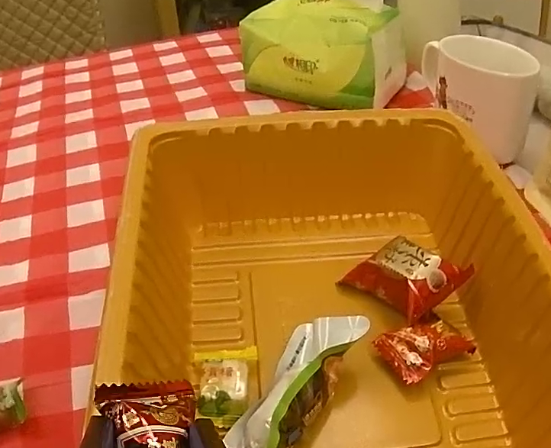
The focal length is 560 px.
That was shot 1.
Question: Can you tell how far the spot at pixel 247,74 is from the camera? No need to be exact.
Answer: Depth: 54 centimetres.

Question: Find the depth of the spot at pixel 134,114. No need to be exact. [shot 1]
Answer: About 52 centimetres.

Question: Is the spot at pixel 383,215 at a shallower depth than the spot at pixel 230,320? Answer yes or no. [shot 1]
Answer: No

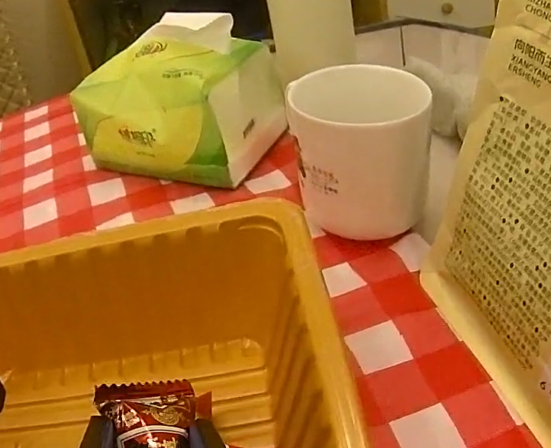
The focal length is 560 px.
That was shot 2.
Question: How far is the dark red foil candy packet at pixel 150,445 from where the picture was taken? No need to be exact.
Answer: Close to 12 centimetres.

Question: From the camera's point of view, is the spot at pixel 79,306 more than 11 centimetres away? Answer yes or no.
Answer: Yes

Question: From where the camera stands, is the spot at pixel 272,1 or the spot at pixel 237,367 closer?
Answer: The spot at pixel 237,367 is closer.

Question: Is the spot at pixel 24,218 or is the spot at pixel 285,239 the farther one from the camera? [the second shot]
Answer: the spot at pixel 24,218

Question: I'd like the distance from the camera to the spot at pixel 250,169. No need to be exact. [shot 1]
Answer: 36 centimetres.

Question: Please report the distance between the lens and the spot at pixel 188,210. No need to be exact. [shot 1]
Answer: 37 centimetres or so.

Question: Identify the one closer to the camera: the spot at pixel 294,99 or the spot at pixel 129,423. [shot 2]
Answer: The nearer one is the spot at pixel 129,423.

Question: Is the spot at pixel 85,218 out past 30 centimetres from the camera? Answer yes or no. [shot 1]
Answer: Yes

